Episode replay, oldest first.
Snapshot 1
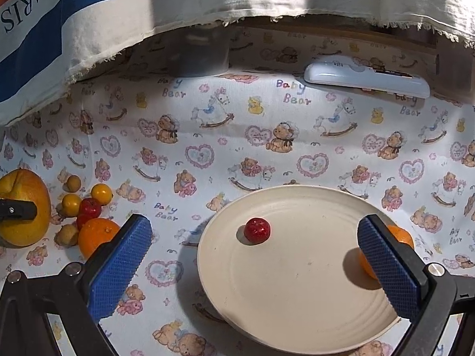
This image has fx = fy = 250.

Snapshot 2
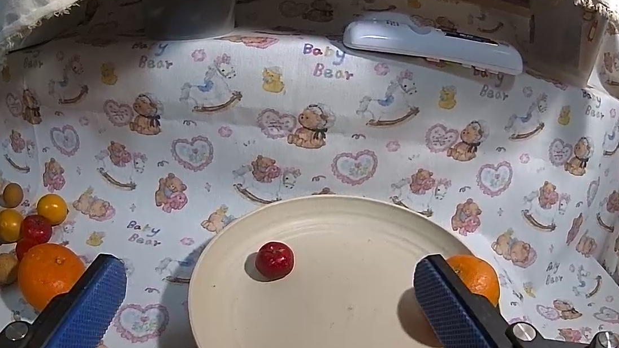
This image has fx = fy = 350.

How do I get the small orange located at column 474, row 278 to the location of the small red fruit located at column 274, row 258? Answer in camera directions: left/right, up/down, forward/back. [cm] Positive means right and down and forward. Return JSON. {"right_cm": -11.8, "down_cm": -0.4, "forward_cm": 5.4}
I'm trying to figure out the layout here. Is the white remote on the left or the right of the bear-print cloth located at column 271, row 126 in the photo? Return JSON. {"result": "right"}
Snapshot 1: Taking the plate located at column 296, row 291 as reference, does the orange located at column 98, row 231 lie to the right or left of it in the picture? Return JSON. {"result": "left"}
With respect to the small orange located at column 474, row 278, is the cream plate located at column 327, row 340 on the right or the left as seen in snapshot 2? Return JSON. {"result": "left"}
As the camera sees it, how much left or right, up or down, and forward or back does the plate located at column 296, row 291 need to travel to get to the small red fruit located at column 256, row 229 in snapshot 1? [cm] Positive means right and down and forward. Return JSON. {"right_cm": -3.4, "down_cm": -4.1, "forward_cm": 4.9}
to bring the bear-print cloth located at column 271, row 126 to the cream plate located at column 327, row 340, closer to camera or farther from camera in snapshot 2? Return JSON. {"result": "closer"}
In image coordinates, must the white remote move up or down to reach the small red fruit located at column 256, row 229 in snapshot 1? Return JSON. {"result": "down"}
